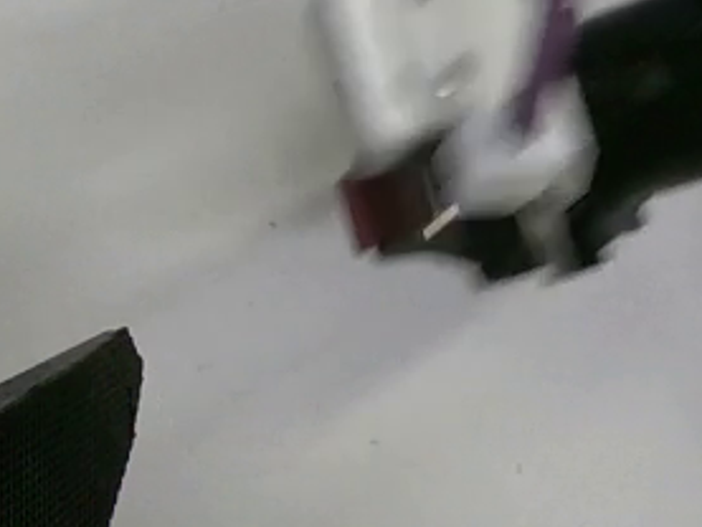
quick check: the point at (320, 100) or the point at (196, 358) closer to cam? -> The point at (196, 358).
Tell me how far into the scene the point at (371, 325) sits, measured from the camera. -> 483 mm.
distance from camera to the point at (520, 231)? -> 258 mm.
